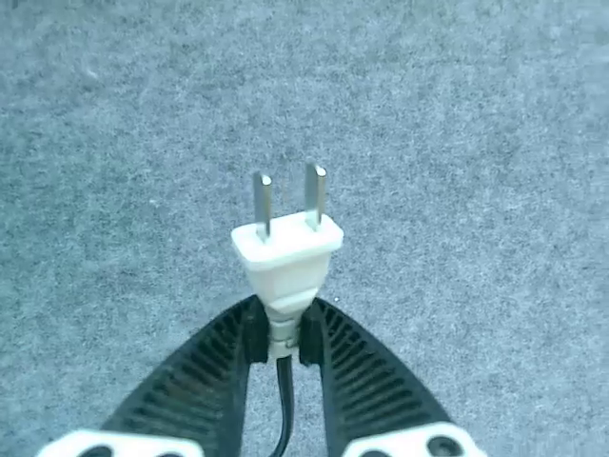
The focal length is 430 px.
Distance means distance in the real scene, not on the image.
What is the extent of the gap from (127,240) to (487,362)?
0.199m

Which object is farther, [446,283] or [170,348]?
[446,283]

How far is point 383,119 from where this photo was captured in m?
0.231

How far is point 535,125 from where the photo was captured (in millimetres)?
246

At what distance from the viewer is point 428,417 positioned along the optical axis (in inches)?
3.25

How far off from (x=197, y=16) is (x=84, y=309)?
0.153 metres

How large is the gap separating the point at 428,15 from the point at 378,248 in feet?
0.431

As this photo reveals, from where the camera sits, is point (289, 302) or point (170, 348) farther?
point (170, 348)

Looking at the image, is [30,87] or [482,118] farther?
[482,118]

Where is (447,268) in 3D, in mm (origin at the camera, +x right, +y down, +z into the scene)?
(73, 21, 235)

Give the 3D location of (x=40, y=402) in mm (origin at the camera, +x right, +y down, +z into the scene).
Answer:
(-127, 80, 198)

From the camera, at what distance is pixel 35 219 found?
199 millimetres

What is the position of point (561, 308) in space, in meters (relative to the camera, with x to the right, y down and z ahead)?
(0.141, 0.046, 0.246)

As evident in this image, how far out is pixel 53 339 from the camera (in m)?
0.200

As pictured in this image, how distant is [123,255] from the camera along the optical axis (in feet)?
0.674

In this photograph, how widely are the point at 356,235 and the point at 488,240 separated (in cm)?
7.6

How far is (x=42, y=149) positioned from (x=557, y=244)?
0.273m

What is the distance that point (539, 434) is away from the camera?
24.1 centimetres

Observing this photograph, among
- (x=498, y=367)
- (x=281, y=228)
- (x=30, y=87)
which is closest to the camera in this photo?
(x=281, y=228)

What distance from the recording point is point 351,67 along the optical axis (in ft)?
0.749

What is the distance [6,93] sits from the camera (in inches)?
7.82

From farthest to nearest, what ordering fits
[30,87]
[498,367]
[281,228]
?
[498,367] → [30,87] → [281,228]

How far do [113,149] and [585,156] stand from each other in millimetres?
258
